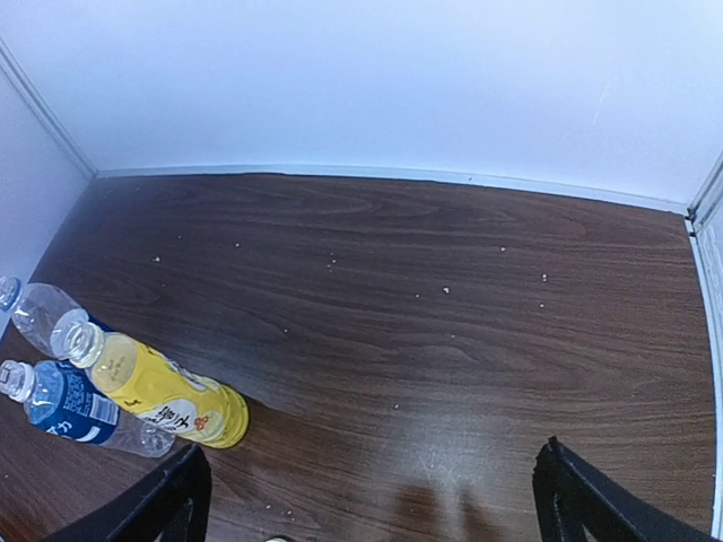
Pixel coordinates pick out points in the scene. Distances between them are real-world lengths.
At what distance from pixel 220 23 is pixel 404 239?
35.8 cm

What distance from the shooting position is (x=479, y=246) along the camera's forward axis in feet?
1.420

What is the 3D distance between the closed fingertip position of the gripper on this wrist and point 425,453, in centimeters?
26.3

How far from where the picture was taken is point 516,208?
0.455m

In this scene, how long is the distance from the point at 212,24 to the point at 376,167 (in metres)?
0.302

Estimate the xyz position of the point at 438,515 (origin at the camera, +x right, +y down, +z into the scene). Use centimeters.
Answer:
(6.4, 21.9, 28.9)

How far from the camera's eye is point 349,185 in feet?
1.706

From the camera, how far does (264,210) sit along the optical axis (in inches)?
20.58

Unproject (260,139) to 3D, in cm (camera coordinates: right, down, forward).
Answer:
(-16.2, -19.6, 54.5)

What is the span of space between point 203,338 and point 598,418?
1.447 feet

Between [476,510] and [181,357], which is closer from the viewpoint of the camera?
[476,510]

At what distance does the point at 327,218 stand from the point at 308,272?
0.084 meters

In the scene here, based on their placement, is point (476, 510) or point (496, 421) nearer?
point (476, 510)

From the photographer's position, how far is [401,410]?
34.9cm

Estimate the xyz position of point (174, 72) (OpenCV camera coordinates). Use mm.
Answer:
(-279, -284, 459)

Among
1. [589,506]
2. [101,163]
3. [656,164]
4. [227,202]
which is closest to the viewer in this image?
[589,506]

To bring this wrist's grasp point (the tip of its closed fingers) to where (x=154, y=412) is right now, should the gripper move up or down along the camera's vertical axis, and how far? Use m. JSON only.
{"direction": "down", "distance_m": 0.054}

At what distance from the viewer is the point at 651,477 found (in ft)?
0.852

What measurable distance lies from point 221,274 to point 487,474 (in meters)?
0.388

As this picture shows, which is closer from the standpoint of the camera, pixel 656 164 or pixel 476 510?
pixel 476 510

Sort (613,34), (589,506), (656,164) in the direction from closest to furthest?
(589,506), (613,34), (656,164)

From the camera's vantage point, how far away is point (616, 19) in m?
0.269

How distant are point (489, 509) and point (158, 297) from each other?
1.549ft

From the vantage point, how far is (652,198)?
43.2cm

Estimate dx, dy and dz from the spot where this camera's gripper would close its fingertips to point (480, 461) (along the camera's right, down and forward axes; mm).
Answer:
(102, 121, 217)

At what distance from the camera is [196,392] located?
278 millimetres

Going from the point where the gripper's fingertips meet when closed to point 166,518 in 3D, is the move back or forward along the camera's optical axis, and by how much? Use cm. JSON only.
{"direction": "back", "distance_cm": 2.4}
